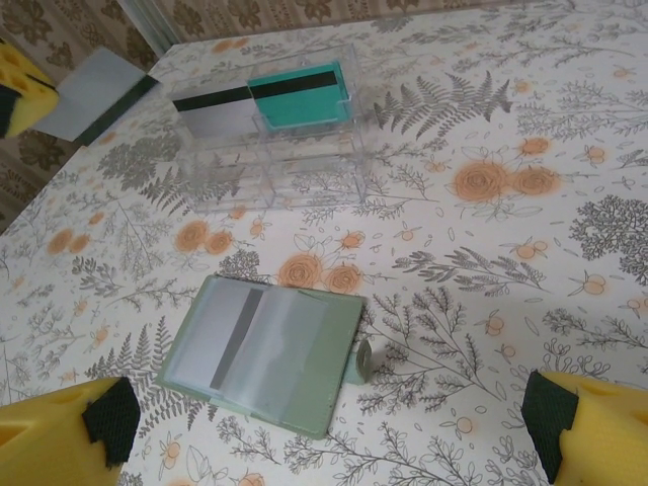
Question: Could you estimate how far the point at 426,116 is from the camera, in mm? Leave out the unit.
Answer: 400

Question: Which of these two is further from the camera: the point at 258,259, the point at 567,286?
Answer: point at 258,259

Question: depth of the point at 294,92
In mm, please. Leave out the unit.
Answer: 358

Question: Which of the point at 273,130 and the point at 225,390 is at the front, depth-wise?
Answer: point at 225,390

Question: How far from the camera would you say the point at 599,220 is, in mm? Leave out the unit.
Answer: 281

